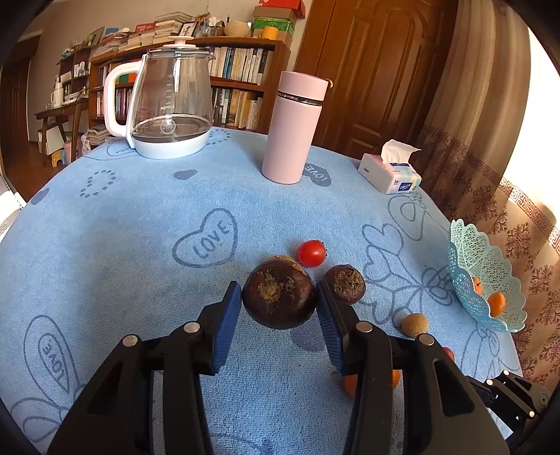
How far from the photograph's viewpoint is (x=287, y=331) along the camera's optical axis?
0.497 ft

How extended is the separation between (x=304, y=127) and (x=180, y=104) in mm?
198

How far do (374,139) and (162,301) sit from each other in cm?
131.6

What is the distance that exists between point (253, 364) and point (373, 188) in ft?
1.207

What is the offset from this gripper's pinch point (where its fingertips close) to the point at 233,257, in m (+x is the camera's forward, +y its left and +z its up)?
(0.061, 0.040, 0.011)

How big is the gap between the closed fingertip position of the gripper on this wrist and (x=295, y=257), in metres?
0.082

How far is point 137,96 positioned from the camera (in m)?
0.238

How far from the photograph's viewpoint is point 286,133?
10.51 inches

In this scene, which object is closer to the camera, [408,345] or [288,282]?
[408,345]

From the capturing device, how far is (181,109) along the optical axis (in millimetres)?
274

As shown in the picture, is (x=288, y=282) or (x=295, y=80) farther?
(x=295, y=80)

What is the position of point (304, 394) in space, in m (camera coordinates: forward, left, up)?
(0.115, -0.018, -0.111)

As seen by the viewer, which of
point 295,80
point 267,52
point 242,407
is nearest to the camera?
point 242,407

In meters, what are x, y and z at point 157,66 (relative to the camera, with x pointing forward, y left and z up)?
(0.214, 0.181, 0.249)

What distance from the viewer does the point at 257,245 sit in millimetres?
210

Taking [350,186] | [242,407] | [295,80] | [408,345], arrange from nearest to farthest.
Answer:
1. [408,345]
2. [242,407]
3. [295,80]
4. [350,186]

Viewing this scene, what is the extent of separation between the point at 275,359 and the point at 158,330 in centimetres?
8.6

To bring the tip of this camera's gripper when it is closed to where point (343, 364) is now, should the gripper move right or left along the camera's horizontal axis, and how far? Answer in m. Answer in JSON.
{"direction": "right", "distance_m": 0.024}

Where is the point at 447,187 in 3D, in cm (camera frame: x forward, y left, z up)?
(72.4, -75.7, 19.4)

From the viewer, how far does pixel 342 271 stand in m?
0.182

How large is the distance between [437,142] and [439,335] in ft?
3.099

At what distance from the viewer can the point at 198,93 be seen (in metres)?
0.281

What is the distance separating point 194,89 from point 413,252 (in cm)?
41.5

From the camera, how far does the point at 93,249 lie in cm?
14.8

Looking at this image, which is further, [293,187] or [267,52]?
[267,52]

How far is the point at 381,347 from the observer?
62 mm

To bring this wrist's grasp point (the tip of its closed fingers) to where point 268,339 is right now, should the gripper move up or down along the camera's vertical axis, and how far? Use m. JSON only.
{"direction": "down", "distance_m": 0.044}
